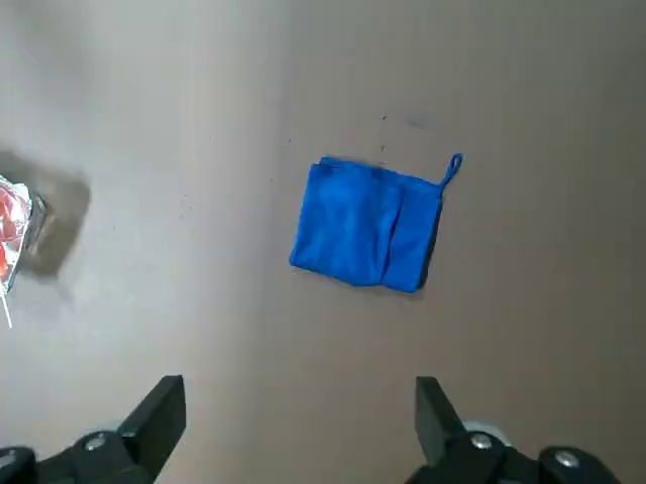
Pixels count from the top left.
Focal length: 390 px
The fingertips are 36 cm off the table.
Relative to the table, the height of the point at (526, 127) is 0 cm.
